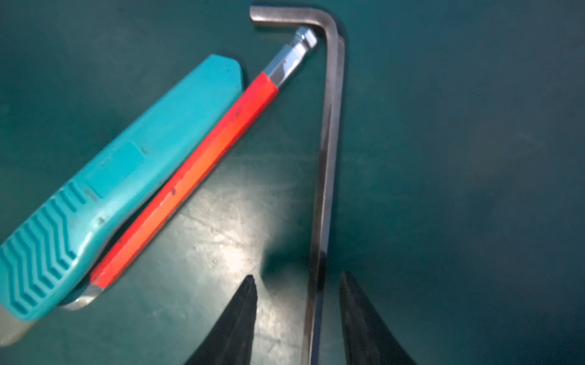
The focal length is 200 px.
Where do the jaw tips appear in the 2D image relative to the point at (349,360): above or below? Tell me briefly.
In the 2D image, the jaw tips are above the point at (349,360).
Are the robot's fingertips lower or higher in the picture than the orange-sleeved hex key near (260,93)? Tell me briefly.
In the picture, the robot's fingertips appear lower than the orange-sleeved hex key near (260,93).
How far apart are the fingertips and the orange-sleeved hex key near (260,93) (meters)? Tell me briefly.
From the end effector fingertips to the orange-sleeved hex key near (260,93) it is 0.086 m.
